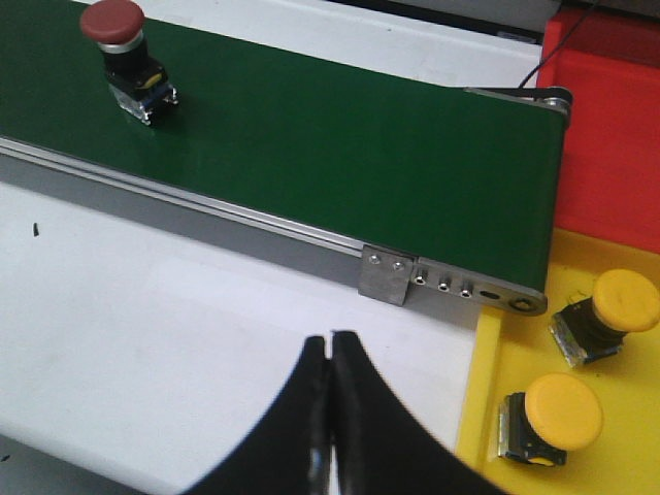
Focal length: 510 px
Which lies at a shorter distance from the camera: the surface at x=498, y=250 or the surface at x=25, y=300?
the surface at x=498, y=250
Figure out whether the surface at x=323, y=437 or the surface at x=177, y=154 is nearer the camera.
the surface at x=323, y=437
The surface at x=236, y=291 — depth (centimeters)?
37.5 centimetres
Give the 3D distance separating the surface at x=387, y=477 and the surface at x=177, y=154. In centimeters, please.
32.1 centimetres
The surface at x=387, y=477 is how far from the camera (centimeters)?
6.2 centimetres
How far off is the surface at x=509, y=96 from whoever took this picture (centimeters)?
37.6 centimetres
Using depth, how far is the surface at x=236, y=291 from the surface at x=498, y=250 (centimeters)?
18.6 centimetres
